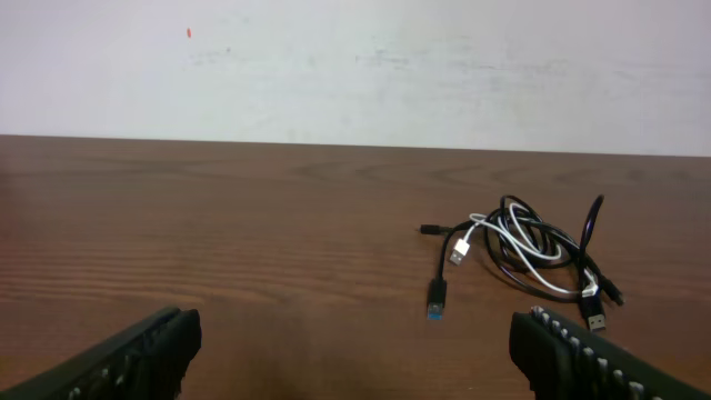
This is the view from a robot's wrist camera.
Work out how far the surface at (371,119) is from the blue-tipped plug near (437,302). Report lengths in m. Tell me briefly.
It's about 0.354 m.
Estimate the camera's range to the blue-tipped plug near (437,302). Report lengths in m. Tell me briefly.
Roughly 0.320 m from the viewpoint.
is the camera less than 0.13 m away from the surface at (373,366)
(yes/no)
no
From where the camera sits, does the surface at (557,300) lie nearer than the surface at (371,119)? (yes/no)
yes
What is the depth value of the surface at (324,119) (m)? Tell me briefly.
The camera is 0.586 m from the surface at (324,119).
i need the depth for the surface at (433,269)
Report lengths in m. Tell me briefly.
About 0.363 m.
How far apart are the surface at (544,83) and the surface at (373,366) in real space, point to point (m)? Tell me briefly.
~0.524 m
